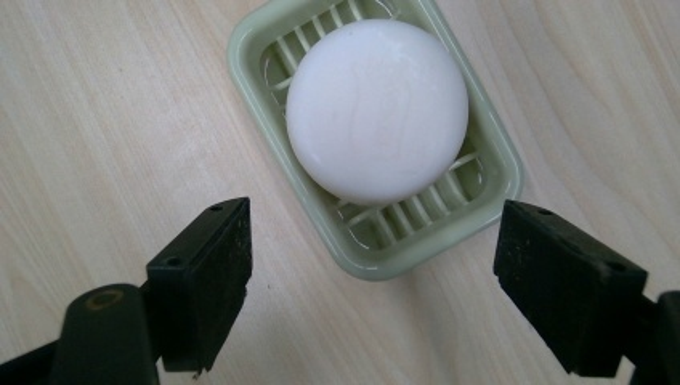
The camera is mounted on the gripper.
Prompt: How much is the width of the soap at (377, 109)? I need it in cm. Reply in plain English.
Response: The real-world width of the soap at (377, 109) is close to 6.3 cm.

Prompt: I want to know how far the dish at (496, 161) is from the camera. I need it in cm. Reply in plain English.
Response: From the lens, the dish at (496, 161) is about 14.5 cm away.

